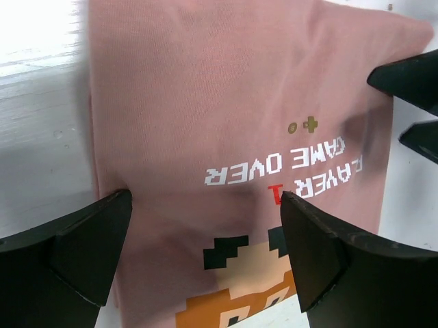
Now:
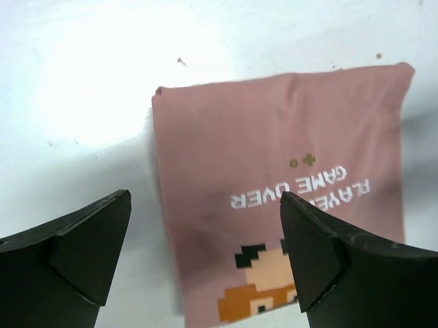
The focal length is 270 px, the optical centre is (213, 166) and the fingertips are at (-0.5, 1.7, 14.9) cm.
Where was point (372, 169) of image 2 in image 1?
[368, 143]
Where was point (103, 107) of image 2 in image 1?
out of view
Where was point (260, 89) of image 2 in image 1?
[277, 8]
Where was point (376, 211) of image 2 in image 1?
[363, 190]
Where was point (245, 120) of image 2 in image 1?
[247, 53]
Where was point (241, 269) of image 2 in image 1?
[212, 270]
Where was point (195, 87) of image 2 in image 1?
out of view
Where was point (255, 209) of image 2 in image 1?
[237, 187]
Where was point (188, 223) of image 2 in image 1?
[141, 204]
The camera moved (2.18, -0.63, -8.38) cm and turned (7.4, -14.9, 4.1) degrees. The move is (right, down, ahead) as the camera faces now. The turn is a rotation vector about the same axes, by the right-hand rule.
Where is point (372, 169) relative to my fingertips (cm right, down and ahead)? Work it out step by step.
In image 1: (368, 143)
Lens distortion: small
With the camera's turn undone = (368, 143) rotated by (-7.4, 14.9, -4.1) degrees = (478, 161)
Shift in x = 478 - 372 = 106 px
Pixels from centre = 478 - 213 = 265 px
Depth = (focal length × move right - pixels from centre × move ahead) / shift = (270 × 2.18 - 265 × (-8.38)) / 106 = (588.6 - (-2220.7)) / 106 = 2809.3 / 106 = 26.5 cm
Right of the camera ≈ 15.8 cm
Down from the camera ≈ 0.2 cm
Offset = (right, down, depth) - fingertips = (15.8, 0.2, 26.5) - (-0.5, 1.7, 14.9) = (16.3, -1.5, 11.6) cm
Between the fingers? no
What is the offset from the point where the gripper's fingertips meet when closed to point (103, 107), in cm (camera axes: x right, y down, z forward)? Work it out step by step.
In image 1: out of view, so can't triangulate
Depth by eye ≈ 22.1 cm
Right of the camera = (x - centre x) × depth / focal length = (103 - 213) × 22.1 / 270 = -9.0 cm
Down from the camera = (y - centre y) × depth / focal length = (107 - 166) × 22.1 / 270 = -4.8 cm
Offset = (right, down, depth) - fingertips = (-9.0, -4.8, 22.1) - (-0.5, 1.7, 14.9) = (-8.5, -6.5, 7.2) cm
Between the fingers? no
